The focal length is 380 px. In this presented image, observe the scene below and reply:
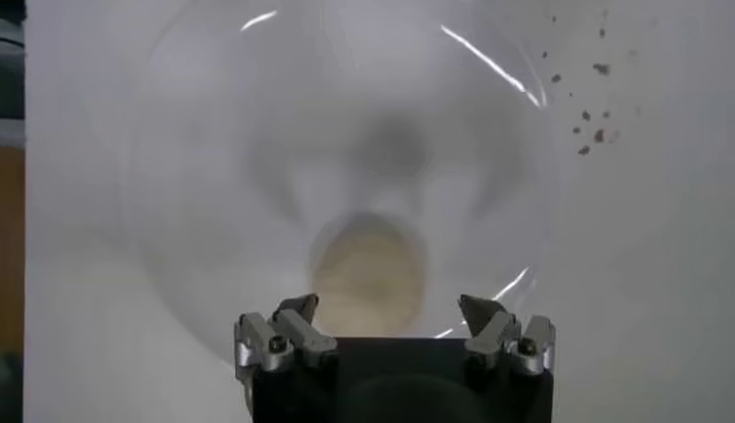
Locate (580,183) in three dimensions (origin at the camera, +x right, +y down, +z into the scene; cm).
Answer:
(17.2, -2.4, 30.8)

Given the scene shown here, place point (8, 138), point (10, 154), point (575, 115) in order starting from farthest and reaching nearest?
point (10, 154) > point (8, 138) > point (575, 115)

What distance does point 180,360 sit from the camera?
279 mm

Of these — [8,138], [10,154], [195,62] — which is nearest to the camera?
[195,62]

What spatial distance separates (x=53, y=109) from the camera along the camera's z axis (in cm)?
26.8

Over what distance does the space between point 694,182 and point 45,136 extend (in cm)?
51.2

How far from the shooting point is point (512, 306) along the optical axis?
30.1cm

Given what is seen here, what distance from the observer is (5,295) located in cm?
93.8

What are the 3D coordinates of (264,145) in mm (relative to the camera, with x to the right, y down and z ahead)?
(-79, -50, 277)

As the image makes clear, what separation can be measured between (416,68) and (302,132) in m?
0.099

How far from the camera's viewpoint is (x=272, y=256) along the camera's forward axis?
28.0 centimetres

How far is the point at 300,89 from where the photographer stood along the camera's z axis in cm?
27.8

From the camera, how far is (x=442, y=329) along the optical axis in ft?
0.956

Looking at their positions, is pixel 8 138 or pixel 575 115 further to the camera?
pixel 8 138

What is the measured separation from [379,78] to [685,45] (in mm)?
262

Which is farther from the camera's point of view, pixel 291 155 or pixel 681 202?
pixel 681 202

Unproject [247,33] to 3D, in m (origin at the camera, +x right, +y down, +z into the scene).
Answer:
(-0.088, -0.127, 0.265)

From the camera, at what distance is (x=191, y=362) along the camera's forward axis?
11.02 inches

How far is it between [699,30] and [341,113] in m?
0.310

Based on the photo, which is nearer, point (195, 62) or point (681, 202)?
point (195, 62)

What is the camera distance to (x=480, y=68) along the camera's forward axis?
286 millimetres

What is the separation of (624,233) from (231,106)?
329mm

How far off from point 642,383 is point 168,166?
0.418 meters
